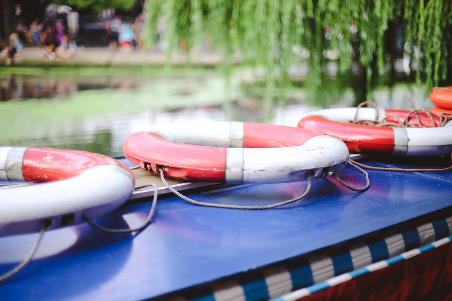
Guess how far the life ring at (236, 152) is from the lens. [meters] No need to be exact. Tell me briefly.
Approximately 1.5 metres.

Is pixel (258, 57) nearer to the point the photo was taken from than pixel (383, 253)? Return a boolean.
false

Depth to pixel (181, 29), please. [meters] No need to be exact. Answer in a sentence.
I'd say 2.2 metres.

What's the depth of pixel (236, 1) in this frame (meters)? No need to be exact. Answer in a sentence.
The camera is 2.1 metres from pixel (236, 1).

